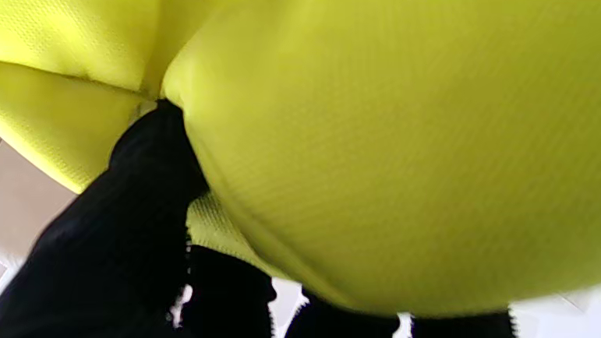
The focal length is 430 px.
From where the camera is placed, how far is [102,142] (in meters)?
0.120

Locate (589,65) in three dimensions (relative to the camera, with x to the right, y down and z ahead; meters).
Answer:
(0.046, -0.017, 0.076)

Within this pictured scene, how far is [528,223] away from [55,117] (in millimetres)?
118

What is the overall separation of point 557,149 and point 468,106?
0.049 ft

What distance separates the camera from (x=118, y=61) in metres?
0.115

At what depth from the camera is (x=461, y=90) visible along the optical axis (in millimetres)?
80

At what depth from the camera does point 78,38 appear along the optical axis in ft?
0.357

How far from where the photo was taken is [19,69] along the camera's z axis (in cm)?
11.4

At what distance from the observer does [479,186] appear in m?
0.079

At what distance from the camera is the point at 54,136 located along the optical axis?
0.115m

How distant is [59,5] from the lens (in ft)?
0.340

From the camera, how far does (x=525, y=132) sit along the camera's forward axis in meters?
0.078

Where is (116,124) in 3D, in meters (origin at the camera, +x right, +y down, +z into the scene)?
(-0.055, -0.013, 0.121)

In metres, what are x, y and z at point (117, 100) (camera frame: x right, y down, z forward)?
(-0.056, -0.021, 0.122)
